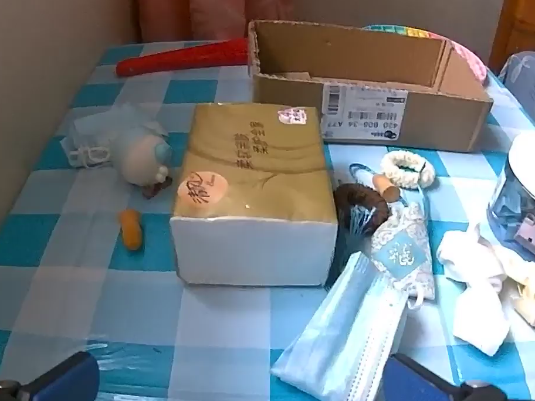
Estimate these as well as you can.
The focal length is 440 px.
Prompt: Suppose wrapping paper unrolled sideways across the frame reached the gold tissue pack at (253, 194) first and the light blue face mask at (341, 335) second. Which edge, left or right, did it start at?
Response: left

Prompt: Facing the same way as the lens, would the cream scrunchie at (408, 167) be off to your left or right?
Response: right

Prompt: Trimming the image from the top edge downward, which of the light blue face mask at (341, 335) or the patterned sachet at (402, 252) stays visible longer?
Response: the light blue face mask

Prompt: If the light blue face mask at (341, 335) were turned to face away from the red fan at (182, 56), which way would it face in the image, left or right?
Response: right

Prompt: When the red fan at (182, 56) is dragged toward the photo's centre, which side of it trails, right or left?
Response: left

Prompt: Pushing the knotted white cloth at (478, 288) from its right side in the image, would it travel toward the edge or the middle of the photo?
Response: the middle

